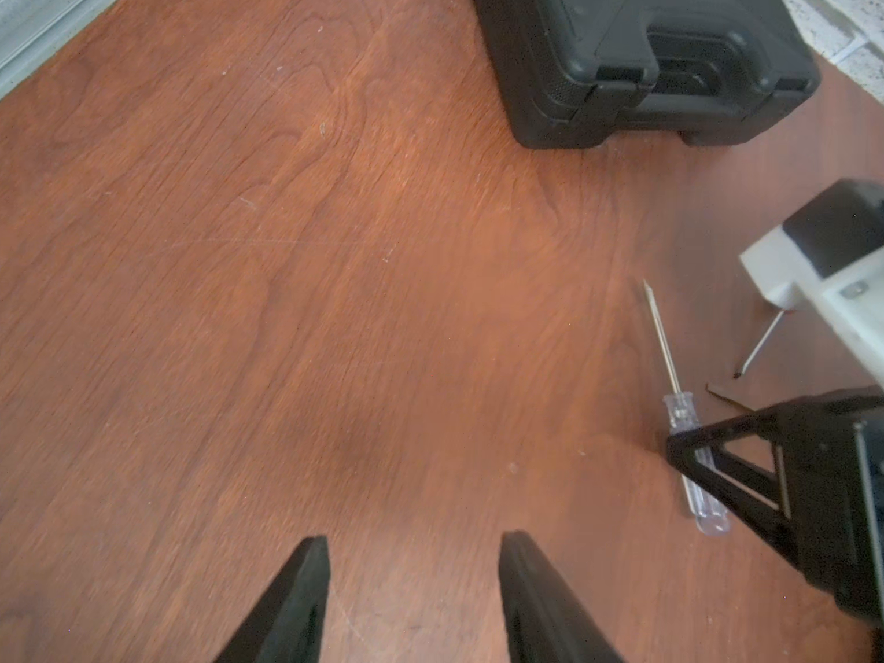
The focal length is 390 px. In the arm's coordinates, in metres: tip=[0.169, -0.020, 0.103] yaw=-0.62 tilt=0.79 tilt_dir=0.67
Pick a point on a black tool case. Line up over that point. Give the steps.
Black tool case: at (617, 49)
Spot straight below the gripper: (362, 492)
Error right in the picture ≈ 0.133 m
Error up in the picture ≈ 0.230 m
Picture right, in the arm's axes = (cos(yaw), sin(yaw)) = (cos(-0.62), sin(-0.62)) = (0.814, -0.581)
Picture up, in the arm's axes = (-sin(yaw), cos(yaw)) = (0.581, 0.814)
Move = error right × picture right + error up × picture up = 0.133 × (0.814, -0.581) + 0.230 × (0.581, 0.814) = (0.242, 0.110) m
Target = tip + move = (0.169, -0.020) + (0.242, 0.110) = (0.411, 0.090) m
Distance to move = √(0.242² + 0.110²) = 0.266 m
Already lined up (within 0.02 m)? 0.266 ≥ 0.02, so no
